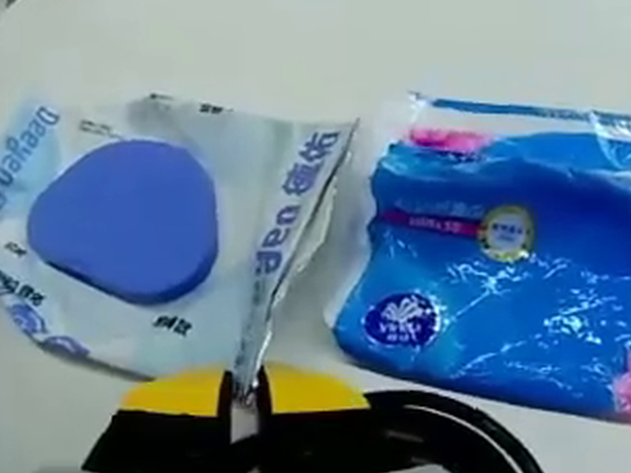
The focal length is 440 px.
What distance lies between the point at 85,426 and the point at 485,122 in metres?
0.196

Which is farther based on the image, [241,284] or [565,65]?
[565,65]

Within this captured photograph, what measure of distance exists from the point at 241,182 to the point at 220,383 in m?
0.088

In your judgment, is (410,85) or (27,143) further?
(27,143)

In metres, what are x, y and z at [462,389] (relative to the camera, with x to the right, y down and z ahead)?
(0.045, 0.046, 0.121)

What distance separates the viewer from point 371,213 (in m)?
0.142

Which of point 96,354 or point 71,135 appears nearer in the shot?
point 96,354

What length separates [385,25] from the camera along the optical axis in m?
0.207

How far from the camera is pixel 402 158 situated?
4.81 inches

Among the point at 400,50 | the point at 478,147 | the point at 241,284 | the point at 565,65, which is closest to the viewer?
the point at 478,147

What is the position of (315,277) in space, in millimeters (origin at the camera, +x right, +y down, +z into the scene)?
(0, 14, 153)

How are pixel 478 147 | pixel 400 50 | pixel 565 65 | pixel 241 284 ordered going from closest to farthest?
1. pixel 478 147
2. pixel 241 284
3. pixel 565 65
4. pixel 400 50

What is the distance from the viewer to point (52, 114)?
0.217 metres

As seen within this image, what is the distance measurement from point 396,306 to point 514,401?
0.049 m

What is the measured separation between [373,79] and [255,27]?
0.091 m

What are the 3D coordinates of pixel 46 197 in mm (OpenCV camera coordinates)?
(-135, -17, 191)

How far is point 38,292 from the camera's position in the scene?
171mm

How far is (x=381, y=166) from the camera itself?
4.74 inches

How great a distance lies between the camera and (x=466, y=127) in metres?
0.163

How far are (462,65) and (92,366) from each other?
0.206m

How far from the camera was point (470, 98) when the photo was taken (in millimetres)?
172

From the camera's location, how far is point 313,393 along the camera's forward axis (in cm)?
9.8
